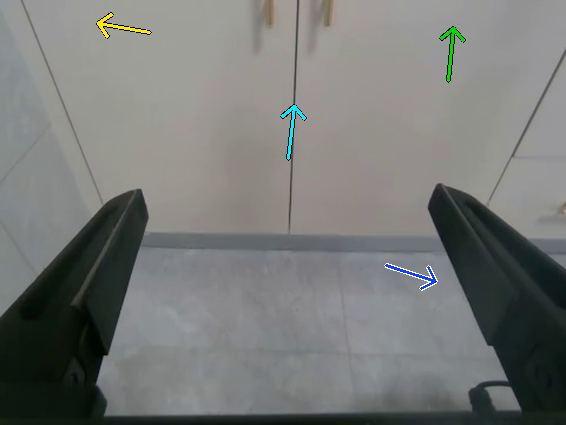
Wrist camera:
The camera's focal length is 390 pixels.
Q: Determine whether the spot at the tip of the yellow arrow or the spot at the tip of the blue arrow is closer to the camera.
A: The spot at the tip of the yellow arrow is nearer the lens.
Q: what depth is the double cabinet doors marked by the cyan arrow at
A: Close to 647 mm.
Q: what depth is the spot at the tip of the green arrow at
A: I'd estimate 568 mm.
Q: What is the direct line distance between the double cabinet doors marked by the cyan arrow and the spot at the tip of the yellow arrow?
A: Roughly 318 mm.
